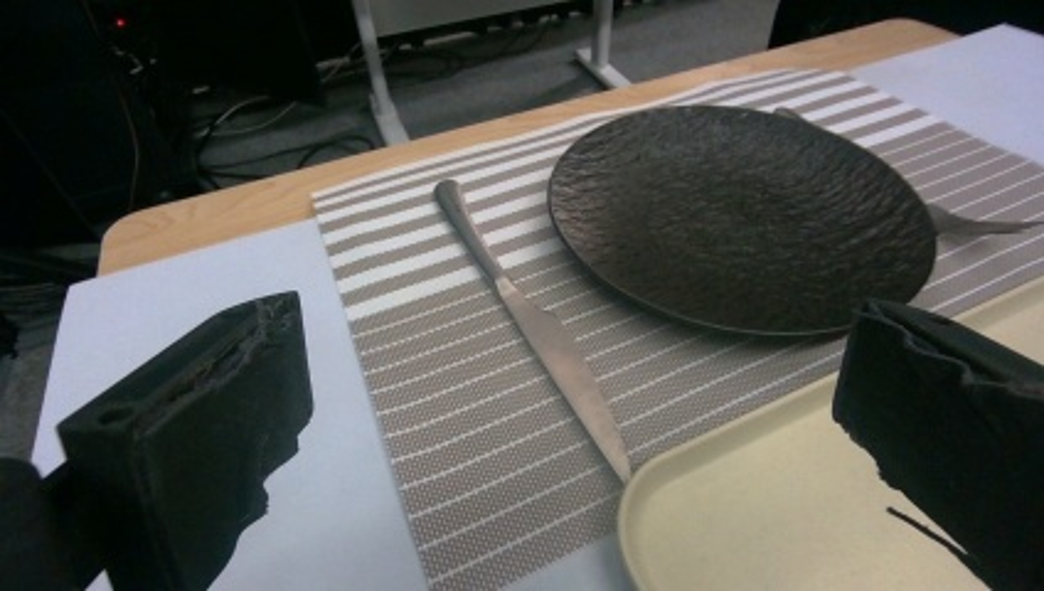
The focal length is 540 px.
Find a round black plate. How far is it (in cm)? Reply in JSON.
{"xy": [734, 215], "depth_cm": 31.6}
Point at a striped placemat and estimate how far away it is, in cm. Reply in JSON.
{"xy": [508, 486], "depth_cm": 21.6}
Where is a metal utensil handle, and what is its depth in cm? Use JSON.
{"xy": [446, 190], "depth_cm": 34.8}
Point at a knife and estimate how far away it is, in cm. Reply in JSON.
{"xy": [550, 338], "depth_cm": 26.4}
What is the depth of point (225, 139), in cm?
164.4
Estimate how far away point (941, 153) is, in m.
0.367
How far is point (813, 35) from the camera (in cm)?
136.9
